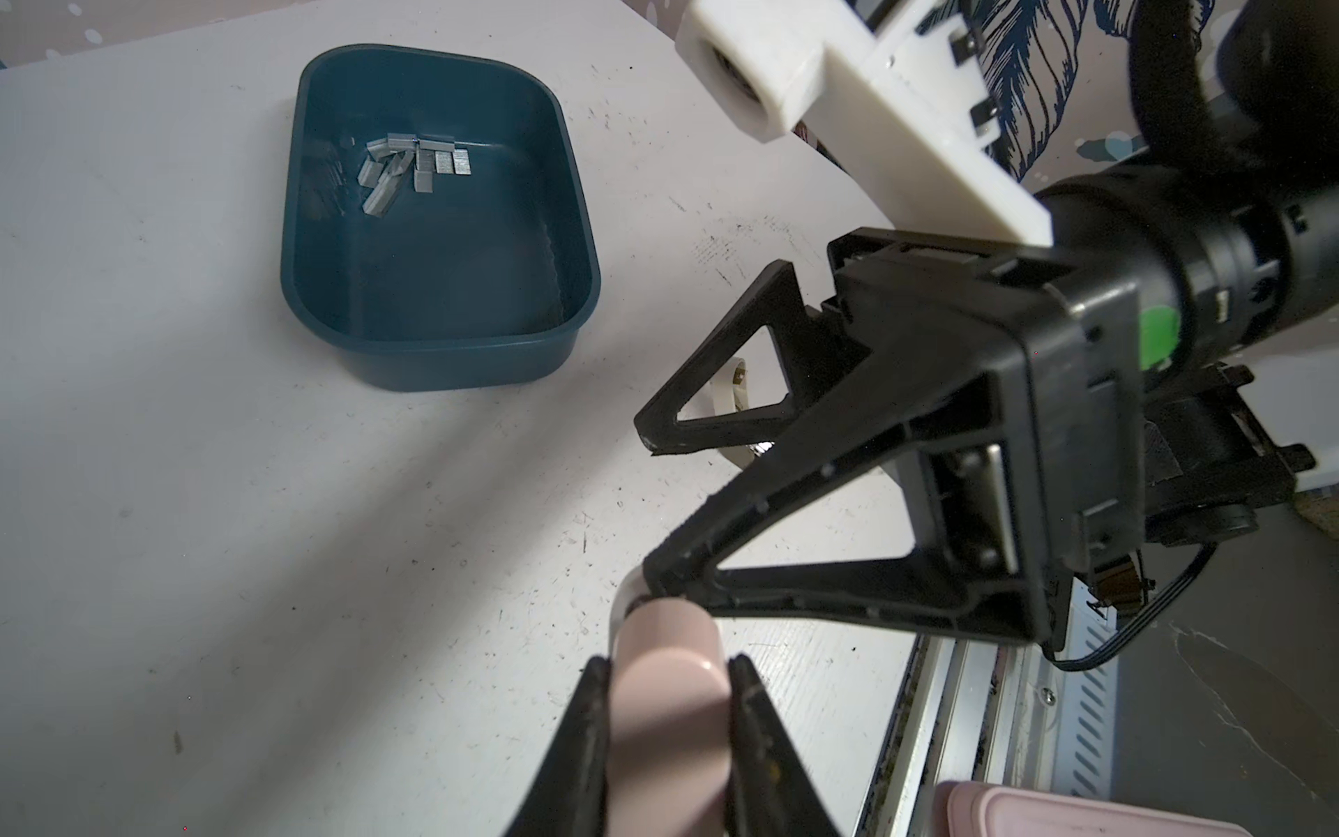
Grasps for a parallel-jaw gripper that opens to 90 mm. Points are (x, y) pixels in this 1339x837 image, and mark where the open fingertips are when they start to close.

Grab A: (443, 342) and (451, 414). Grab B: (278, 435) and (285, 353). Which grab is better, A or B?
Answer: A

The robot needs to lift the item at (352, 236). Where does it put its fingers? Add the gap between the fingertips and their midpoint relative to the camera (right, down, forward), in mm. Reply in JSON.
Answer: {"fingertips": [[533, 209], [598, 204]], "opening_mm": 50, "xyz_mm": [-75, -140, 352]}

